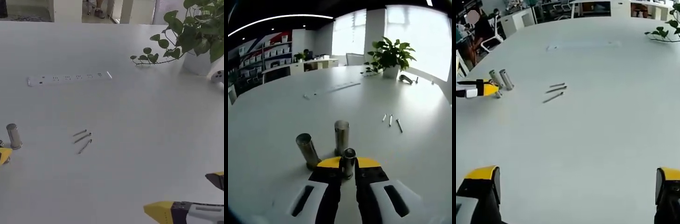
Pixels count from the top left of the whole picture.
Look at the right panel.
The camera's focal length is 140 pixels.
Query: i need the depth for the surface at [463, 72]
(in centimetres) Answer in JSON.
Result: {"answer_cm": 153.7}
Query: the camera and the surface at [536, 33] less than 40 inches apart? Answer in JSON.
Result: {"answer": true}
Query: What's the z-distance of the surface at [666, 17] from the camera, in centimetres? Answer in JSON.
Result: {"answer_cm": 183.0}
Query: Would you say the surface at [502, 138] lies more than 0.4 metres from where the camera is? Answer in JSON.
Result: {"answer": false}
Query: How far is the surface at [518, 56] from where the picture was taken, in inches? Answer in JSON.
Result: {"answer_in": 22.0}
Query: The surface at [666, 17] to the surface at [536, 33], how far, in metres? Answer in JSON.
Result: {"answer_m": 2.820}
